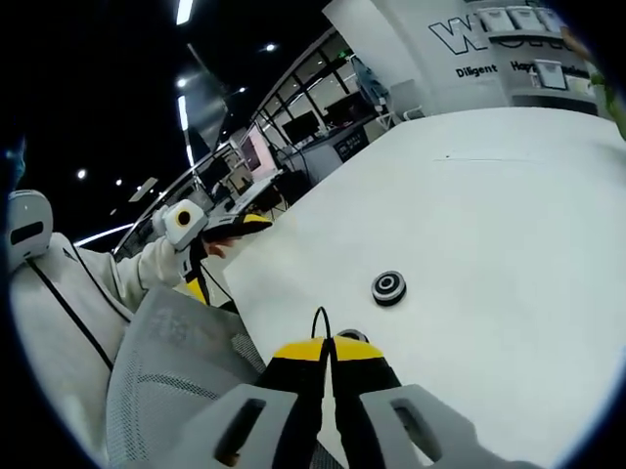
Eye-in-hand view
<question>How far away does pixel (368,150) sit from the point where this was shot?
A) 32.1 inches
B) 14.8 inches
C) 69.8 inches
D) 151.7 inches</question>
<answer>A) 32.1 inches</answer>
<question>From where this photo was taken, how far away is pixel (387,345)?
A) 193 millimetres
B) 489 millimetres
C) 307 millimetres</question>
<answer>A) 193 millimetres</answer>
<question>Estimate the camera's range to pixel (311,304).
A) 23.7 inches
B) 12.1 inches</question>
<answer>B) 12.1 inches</answer>
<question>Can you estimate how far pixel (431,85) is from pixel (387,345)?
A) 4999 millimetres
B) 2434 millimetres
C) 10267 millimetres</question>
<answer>B) 2434 millimetres</answer>
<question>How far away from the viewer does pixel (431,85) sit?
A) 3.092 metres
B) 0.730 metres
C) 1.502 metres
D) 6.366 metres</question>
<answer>C) 1.502 metres</answer>
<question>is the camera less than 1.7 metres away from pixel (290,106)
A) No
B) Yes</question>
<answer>A) No</answer>
